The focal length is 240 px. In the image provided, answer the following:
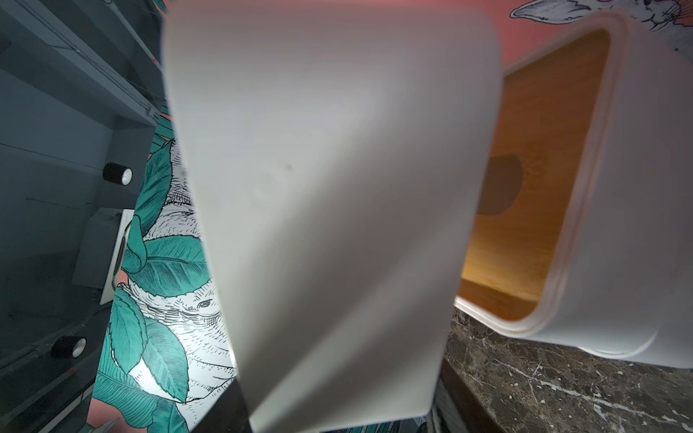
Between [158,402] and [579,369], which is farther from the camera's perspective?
[158,402]

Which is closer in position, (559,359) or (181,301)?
(559,359)

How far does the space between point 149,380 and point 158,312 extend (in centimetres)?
18.0

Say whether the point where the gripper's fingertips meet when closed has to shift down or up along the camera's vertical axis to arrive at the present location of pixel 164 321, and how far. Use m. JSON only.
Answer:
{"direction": "down", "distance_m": 0.207}

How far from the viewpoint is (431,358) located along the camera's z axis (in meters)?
0.071

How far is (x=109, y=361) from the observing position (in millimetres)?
649

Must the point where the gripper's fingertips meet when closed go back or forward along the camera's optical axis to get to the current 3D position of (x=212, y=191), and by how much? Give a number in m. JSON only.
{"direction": "back", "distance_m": 0.045}

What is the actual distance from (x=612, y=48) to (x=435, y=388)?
124 mm

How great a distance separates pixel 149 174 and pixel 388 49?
819mm

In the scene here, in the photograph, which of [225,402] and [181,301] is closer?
[225,402]

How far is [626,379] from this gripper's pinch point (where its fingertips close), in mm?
554

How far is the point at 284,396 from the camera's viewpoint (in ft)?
0.234

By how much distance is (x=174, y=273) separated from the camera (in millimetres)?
679

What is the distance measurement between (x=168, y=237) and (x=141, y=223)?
0.075 metres

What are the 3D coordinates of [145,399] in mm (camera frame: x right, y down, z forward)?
(-552, 460, 674)

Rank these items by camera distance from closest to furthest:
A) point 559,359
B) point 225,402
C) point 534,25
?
1. point 225,402
2. point 534,25
3. point 559,359

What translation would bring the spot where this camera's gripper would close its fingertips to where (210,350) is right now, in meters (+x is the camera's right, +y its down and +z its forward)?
(-0.390, 0.300, 0.616)

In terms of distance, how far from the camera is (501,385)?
557 millimetres

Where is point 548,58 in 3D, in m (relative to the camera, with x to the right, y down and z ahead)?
(0.096, -0.071, 0.113)

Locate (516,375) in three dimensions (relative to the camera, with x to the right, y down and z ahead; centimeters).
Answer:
(38.0, 31.2, 53.0)

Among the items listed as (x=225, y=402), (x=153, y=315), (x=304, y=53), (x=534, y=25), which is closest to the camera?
(x=304, y=53)

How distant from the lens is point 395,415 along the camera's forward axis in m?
0.078

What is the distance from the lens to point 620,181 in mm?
84

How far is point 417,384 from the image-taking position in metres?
0.074

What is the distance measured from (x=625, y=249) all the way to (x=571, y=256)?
26mm

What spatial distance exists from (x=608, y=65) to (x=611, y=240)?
5.7 centimetres

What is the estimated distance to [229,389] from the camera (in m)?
0.073
